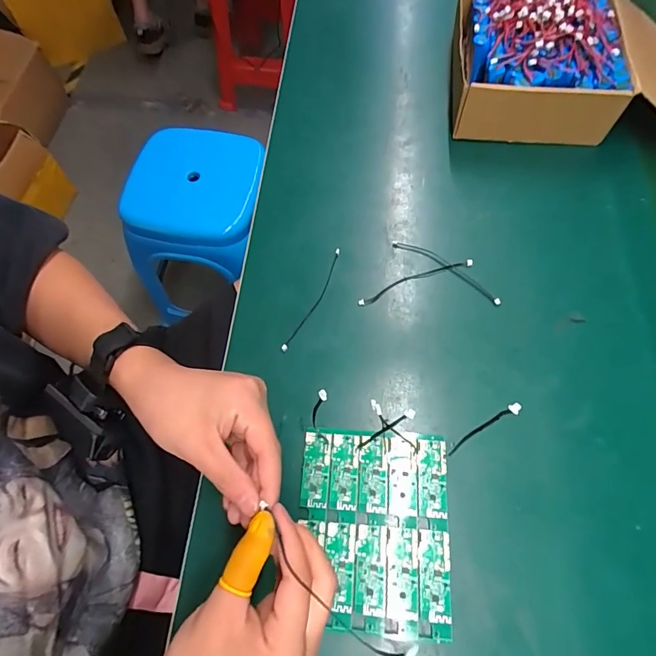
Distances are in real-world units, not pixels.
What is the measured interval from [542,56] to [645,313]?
0.295 metres

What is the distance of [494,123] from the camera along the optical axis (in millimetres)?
479

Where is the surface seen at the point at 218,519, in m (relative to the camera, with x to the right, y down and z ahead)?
(-0.089, 0.155, 0.335)

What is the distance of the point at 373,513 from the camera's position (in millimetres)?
339

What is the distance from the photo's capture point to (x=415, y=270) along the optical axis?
43.7 cm

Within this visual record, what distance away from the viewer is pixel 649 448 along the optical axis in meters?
0.349

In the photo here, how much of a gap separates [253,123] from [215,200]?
2.750 feet

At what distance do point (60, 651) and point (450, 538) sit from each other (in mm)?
299

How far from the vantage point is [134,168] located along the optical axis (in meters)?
0.838

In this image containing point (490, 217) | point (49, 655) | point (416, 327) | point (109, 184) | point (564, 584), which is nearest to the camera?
point (49, 655)

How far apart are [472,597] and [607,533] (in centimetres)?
12.0

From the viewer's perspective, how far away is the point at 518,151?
0.503 m

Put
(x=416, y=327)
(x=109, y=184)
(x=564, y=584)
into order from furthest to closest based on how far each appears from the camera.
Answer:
1. (x=109, y=184)
2. (x=416, y=327)
3. (x=564, y=584)

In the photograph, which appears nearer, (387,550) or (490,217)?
(387,550)

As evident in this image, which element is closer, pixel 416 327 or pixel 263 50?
pixel 416 327

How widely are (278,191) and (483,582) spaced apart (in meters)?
0.436

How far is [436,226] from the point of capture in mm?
457

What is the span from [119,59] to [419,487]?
5.992ft

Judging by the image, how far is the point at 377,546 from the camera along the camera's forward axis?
32.7cm

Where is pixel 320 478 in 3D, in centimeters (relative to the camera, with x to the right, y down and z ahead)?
(-0.6, 12.7, 35.2)

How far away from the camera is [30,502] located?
12.09 inches

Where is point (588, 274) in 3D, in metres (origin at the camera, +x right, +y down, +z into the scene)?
(0.268, -0.055, 0.427)

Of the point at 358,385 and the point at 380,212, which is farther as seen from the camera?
the point at 380,212
